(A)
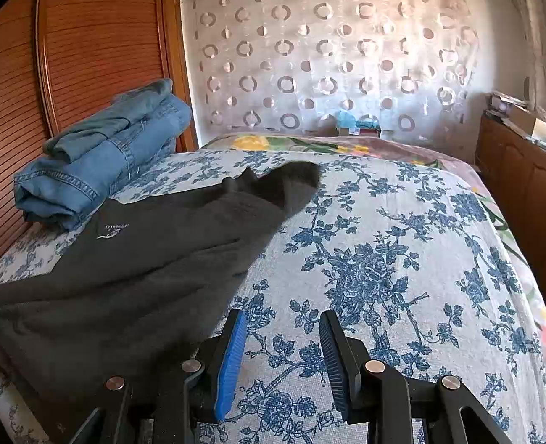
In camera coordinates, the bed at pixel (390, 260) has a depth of 7.3 in.
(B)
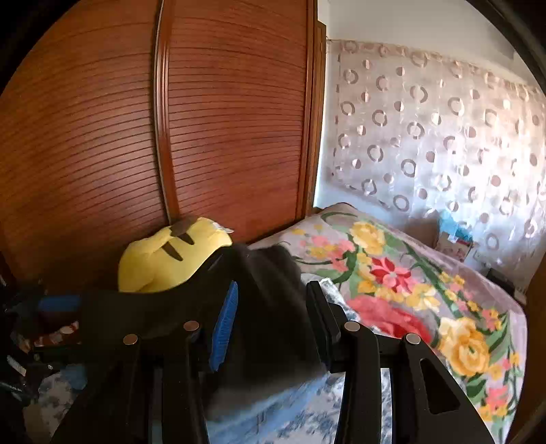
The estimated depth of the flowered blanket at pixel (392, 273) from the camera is 30.2 in.
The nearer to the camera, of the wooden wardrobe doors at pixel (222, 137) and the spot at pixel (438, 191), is the wooden wardrobe doors at pixel (222, 137).
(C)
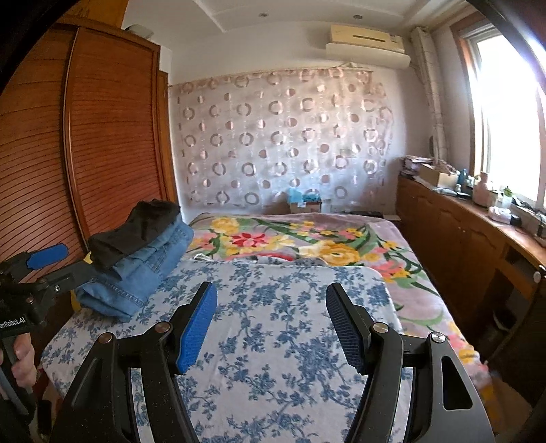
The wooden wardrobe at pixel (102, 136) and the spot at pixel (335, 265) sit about 51.1 in from each other.
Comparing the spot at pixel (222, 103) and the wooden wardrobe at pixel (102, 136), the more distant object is the spot at pixel (222, 103).
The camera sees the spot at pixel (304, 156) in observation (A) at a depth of 14.6 in.
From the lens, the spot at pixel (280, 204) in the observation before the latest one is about 47.9 in away.
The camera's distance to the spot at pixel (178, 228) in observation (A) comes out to 8.5 in.
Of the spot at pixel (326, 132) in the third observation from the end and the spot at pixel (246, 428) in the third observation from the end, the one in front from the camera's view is the spot at pixel (246, 428) in the third observation from the end.
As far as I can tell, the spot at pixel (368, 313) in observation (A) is 5.8 in from the camera.
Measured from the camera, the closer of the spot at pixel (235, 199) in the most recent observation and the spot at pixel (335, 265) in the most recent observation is the spot at pixel (335, 265) in the most recent observation.
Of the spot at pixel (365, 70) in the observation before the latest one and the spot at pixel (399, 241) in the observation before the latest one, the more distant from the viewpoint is the spot at pixel (365, 70) in the observation before the latest one.
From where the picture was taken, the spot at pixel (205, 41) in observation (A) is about 69.4 in away.
